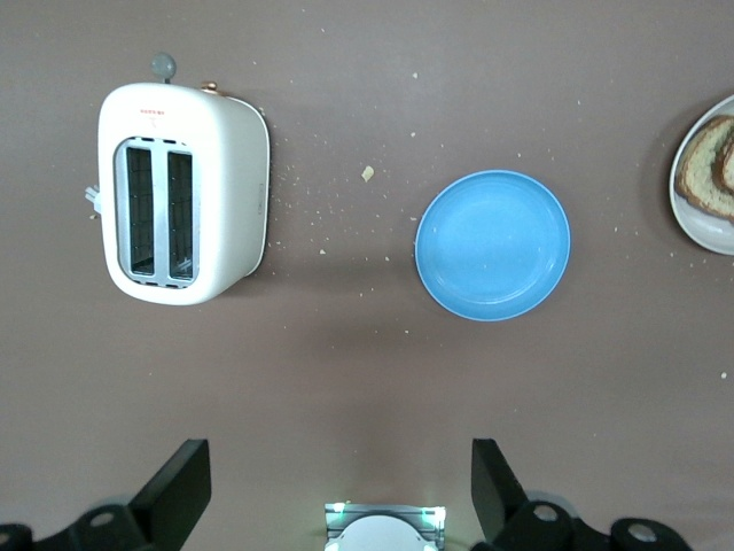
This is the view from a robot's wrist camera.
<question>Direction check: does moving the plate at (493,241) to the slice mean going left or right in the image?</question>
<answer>Right.</answer>
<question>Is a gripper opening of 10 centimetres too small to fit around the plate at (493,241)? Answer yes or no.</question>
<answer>Yes.</answer>
